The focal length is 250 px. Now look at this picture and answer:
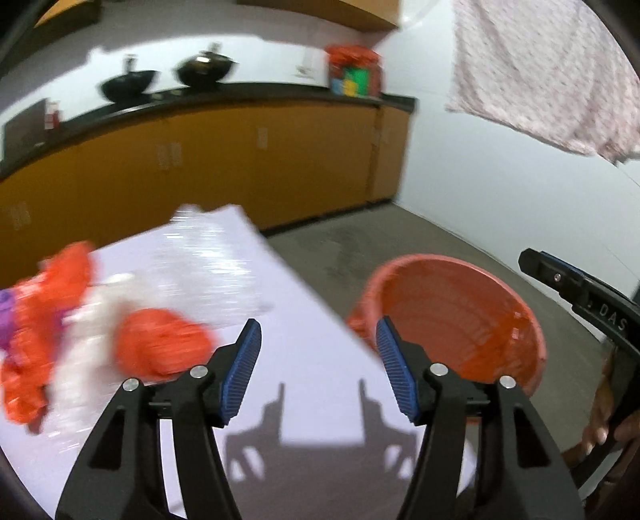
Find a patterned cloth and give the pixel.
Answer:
(551, 72)

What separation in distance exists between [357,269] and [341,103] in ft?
2.84

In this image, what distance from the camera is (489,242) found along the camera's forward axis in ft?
4.29

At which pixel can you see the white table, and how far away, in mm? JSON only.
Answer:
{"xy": [320, 384], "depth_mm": 194}

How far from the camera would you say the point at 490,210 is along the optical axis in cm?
124.1

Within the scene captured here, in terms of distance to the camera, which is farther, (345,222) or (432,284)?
(345,222)

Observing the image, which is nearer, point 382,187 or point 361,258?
point 361,258

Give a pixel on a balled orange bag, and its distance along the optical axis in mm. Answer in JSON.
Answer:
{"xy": [159, 348], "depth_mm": 157}

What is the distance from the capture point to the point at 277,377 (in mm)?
198

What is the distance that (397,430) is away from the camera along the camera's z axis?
15.7 cm

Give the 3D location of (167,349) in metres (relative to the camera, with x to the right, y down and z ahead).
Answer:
(-0.120, 0.070, 0.159)

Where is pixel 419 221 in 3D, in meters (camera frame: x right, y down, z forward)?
(0.717, -0.277, 1.649)

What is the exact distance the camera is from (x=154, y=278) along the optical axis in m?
0.21

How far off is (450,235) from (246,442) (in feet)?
5.60

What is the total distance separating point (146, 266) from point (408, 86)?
1.87 meters

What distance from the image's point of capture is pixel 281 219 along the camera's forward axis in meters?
1.28

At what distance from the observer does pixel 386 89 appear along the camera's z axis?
1504 mm

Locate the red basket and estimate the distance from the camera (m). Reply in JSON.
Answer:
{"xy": [459, 320], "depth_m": 0.403}

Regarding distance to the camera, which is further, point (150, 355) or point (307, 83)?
point (307, 83)

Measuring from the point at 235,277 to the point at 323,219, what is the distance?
1.31 m

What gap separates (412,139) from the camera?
1524 millimetres
